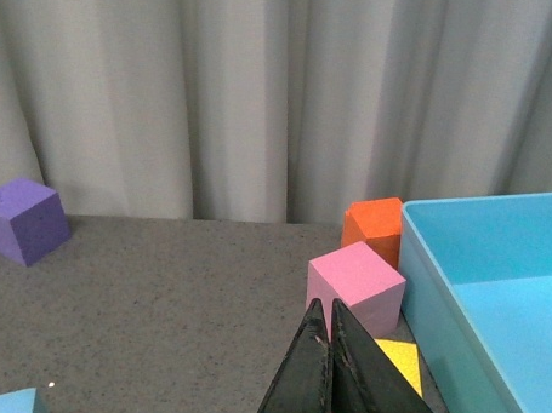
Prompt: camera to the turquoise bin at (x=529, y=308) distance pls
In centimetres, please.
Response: Looks like 44.8 cm.

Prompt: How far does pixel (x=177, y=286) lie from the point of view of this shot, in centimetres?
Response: 47.1 cm.

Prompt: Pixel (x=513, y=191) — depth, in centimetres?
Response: I'd estimate 60.0 cm.

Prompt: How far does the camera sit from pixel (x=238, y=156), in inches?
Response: Depth: 20.8 in.

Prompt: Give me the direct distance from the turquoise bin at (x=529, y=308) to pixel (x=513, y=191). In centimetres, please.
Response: Roughly 19.9 cm in a straight line.

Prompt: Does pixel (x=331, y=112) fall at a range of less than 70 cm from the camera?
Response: Yes

